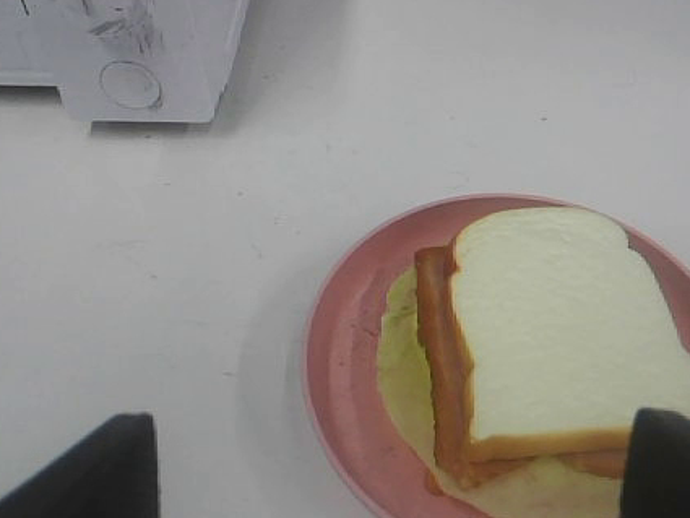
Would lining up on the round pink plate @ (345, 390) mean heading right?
No.

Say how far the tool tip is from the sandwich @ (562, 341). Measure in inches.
Approximately 10.1 inches.

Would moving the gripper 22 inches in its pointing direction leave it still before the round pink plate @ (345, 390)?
No.

